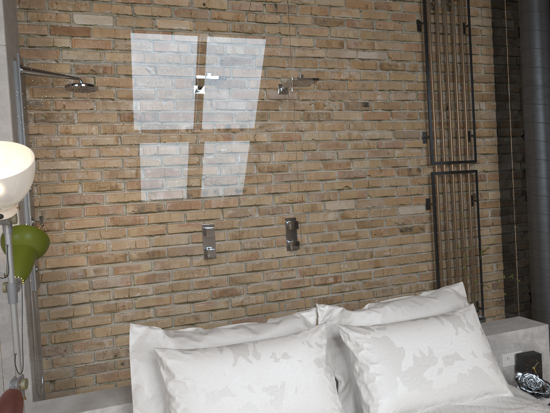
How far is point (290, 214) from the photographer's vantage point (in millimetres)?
2455

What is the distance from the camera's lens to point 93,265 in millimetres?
2158

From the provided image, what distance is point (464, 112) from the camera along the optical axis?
280cm

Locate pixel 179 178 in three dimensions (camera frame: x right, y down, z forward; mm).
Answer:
(-455, -132, 2275)

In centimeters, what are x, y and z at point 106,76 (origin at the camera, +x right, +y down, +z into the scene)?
(-77, -59, 217)

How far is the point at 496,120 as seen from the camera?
2.87 metres

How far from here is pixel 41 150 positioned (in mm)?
2086

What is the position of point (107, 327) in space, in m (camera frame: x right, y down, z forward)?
(-0.77, 0.55, 2.18)

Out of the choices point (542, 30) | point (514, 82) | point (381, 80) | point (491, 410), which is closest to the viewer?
point (491, 410)

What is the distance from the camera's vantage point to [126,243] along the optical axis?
86.7 inches

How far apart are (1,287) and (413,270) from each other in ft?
6.77

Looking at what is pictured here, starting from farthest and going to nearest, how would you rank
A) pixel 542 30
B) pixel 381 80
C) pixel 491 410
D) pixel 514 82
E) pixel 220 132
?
pixel 514 82 > pixel 542 30 > pixel 381 80 > pixel 220 132 > pixel 491 410

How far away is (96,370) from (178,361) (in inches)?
23.9

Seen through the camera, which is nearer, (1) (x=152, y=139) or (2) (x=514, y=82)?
(1) (x=152, y=139)

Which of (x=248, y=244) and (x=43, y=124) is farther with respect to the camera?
(x=248, y=244)

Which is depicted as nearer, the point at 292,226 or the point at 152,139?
the point at 152,139

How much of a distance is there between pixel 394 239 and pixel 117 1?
6.04 feet

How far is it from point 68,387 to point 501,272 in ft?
8.05

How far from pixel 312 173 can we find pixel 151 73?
0.94 m

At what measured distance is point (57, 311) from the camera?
6.93ft

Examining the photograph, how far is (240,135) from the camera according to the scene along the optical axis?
2368 mm

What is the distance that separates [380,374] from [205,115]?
4.63ft

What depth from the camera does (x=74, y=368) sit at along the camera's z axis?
2.14m
